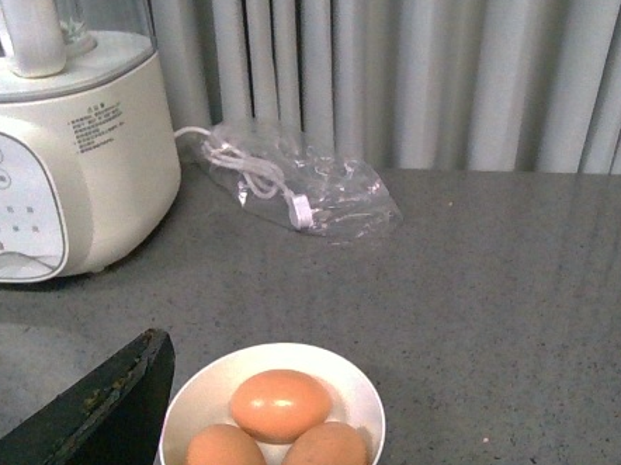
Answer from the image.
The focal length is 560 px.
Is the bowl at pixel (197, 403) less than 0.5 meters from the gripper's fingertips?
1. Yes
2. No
1
